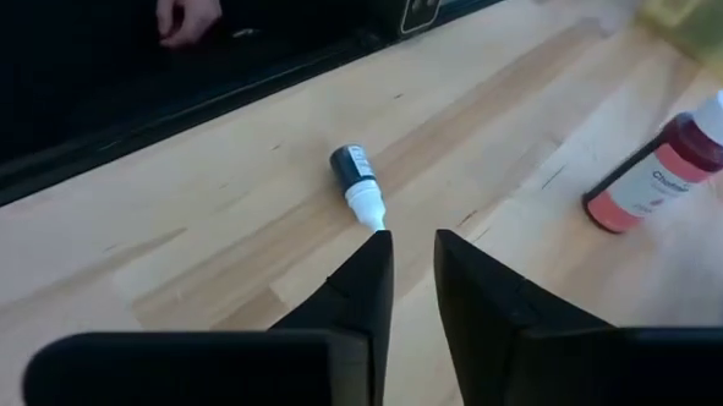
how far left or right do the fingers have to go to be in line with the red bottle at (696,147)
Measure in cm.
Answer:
right by 14.4 centimeters
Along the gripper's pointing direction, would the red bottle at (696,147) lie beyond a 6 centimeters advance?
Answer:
yep
